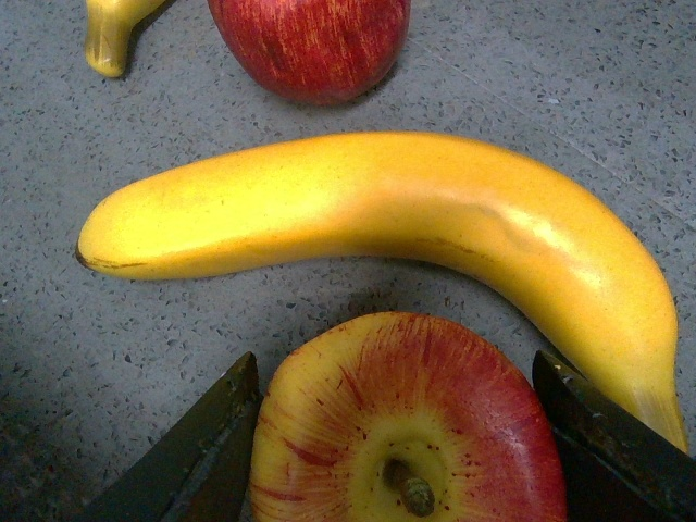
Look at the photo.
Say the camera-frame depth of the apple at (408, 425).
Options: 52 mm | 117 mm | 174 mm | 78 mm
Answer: 78 mm
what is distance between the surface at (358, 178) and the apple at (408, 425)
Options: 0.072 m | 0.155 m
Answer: 0.072 m
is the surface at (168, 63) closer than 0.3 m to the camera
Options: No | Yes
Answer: Yes
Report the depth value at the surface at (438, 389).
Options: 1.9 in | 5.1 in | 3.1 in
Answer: 3.1 in
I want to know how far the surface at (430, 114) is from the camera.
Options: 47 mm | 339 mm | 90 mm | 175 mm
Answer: 175 mm
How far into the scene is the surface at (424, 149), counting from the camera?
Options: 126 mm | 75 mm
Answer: 126 mm
